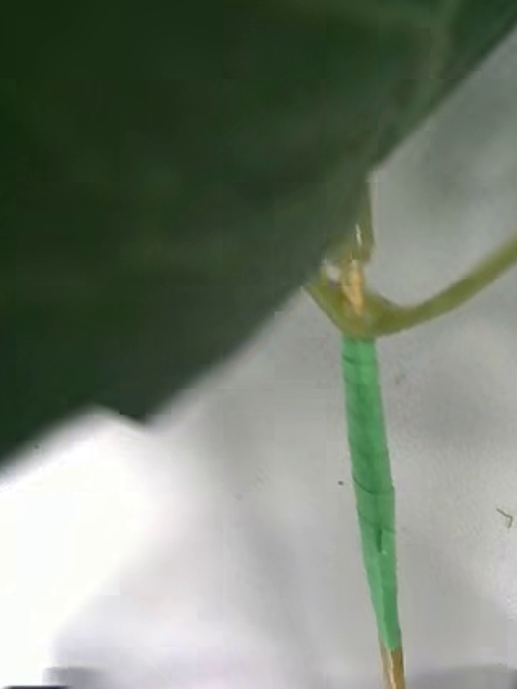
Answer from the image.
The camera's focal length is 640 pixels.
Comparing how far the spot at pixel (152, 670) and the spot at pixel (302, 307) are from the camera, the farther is the spot at pixel (152, 670).
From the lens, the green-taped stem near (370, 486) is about 0.088 metres away.
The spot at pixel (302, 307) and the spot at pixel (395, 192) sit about 0.018 metres from each other.
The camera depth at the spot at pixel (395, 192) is 0.075 metres.
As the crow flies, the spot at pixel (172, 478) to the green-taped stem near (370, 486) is 0.028 metres.
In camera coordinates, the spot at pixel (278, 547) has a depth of 0.092 metres.
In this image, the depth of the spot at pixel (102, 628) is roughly 0.101 metres.
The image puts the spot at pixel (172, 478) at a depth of 0.090 metres.
